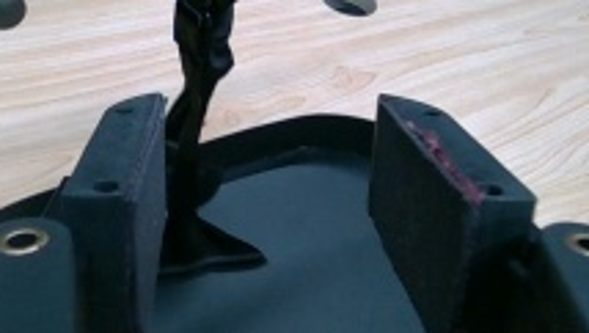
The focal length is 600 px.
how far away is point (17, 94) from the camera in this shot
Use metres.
I'd estimate 0.351 m.

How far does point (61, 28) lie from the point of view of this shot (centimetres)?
That's 40.1 cm.

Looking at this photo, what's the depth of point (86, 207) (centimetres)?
It's about 7.2 cm away.

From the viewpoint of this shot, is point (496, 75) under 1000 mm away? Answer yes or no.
yes

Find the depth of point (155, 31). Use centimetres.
About 42.2 cm.

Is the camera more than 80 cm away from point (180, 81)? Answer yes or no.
no

